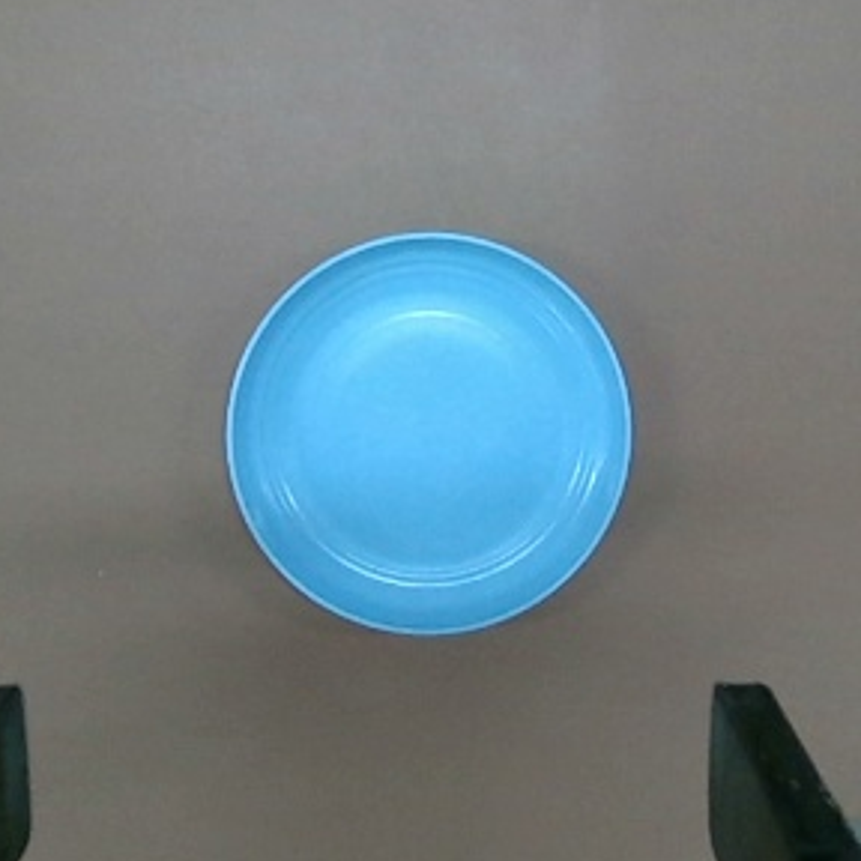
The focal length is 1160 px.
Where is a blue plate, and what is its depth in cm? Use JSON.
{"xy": [426, 434], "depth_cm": 58.3}
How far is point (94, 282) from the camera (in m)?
0.580
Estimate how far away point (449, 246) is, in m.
0.569
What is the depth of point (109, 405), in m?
0.582
